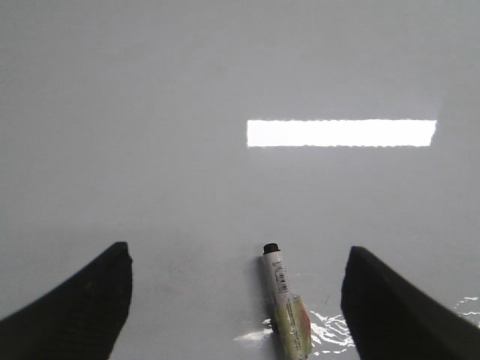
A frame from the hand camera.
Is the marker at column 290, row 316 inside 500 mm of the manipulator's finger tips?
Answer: Yes.
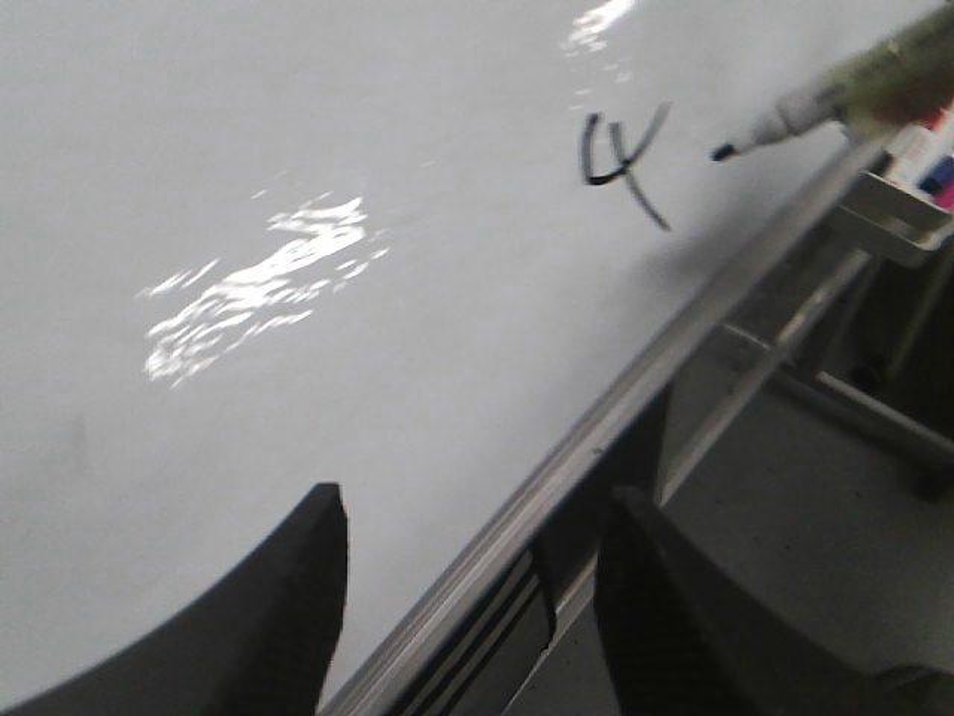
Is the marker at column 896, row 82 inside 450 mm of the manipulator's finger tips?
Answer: Yes.
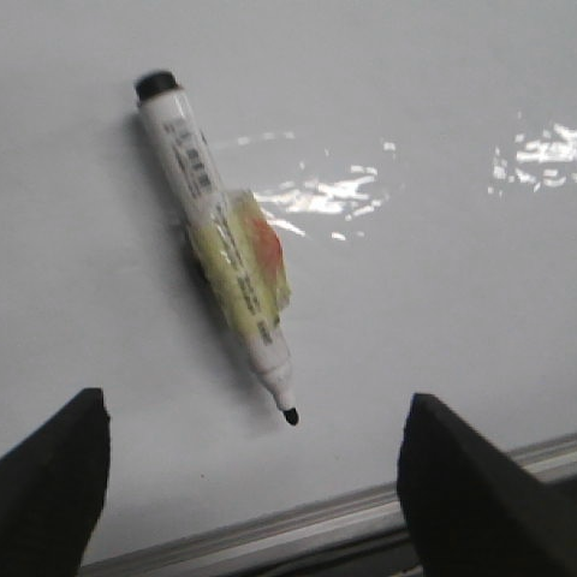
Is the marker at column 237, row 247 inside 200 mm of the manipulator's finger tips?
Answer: Yes.
